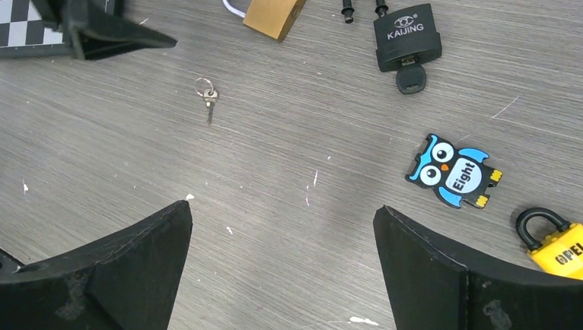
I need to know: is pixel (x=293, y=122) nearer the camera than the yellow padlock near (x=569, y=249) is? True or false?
false

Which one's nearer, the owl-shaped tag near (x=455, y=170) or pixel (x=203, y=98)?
the owl-shaped tag near (x=455, y=170)

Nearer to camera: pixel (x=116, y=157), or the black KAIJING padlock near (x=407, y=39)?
the black KAIJING padlock near (x=407, y=39)

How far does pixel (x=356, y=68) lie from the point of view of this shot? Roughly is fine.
roughly 34 centimetres

